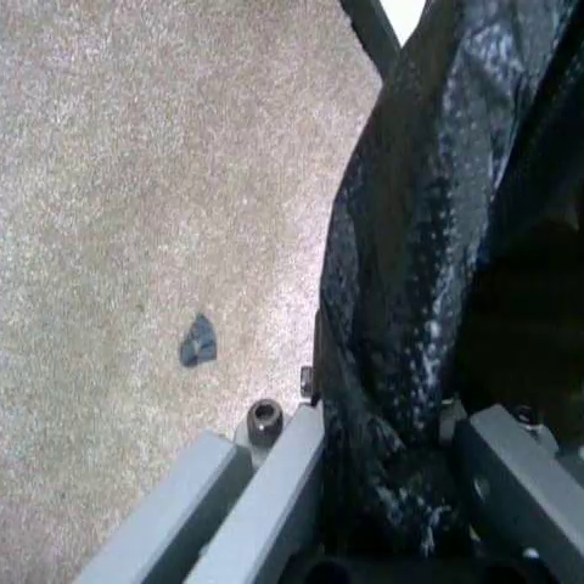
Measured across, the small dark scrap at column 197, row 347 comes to 0.037 metres.
